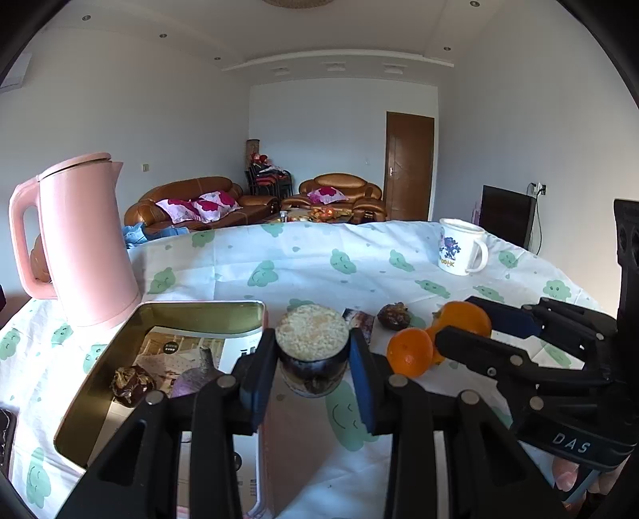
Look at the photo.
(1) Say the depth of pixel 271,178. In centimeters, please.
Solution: About 386.5 centimeters from the camera.
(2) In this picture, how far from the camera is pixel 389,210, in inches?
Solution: It's about 164.4 inches away.
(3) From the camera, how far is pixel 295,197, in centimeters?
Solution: Close to 358.0 centimeters.
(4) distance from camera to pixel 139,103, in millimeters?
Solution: I'd say 1709 millimeters.
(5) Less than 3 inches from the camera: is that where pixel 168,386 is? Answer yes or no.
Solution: No
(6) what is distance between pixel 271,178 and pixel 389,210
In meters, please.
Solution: That's roughly 2.146 meters.
